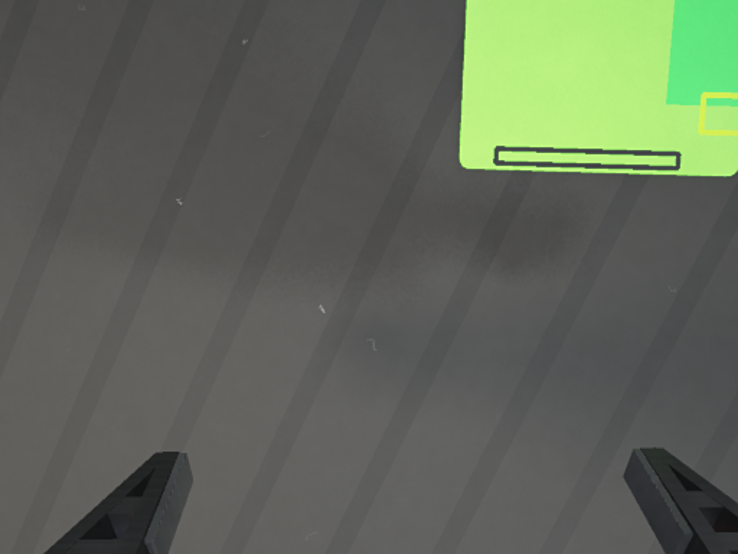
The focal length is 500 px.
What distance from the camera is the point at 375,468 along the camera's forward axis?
0.540ft

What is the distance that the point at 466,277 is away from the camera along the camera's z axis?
0.520 ft

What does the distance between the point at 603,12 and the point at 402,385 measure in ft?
0.428

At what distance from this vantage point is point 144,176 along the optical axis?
157 mm

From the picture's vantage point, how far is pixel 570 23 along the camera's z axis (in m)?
0.150

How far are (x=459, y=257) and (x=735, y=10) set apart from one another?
0.110 metres

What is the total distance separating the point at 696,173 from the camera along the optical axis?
15.4 cm

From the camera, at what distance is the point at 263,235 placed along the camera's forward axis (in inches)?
6.24

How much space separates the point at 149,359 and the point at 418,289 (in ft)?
0.299

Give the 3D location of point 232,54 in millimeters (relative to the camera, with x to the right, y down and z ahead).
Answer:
(-42, -69, 153)

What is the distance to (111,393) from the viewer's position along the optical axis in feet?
0.538

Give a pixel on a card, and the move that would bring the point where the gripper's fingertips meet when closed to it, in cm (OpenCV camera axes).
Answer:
(601, 87), offset (6.3, -9.6, 5.0)

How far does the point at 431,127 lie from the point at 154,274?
10.0 cm

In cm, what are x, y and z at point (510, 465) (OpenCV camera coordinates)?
(4.7, 6.2, 16.4)

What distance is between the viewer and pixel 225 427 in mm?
164
